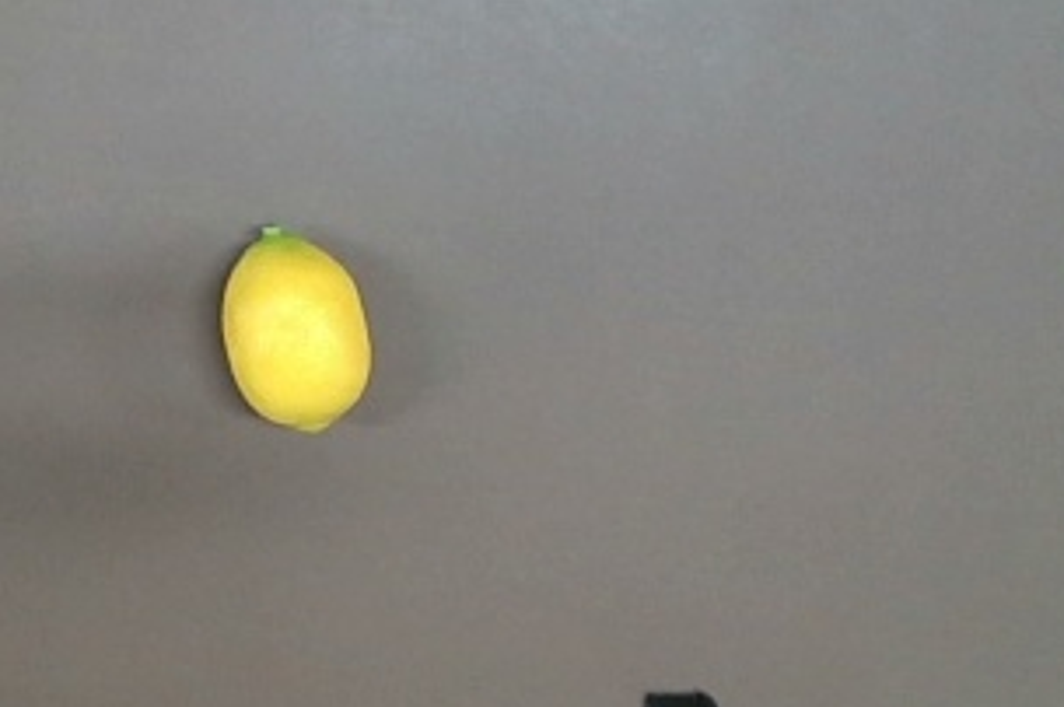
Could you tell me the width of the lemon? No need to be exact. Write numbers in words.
Six centimetres.
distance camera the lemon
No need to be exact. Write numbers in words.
Fifty-eight centimetres.
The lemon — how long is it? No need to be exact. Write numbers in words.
Nine centimetres.
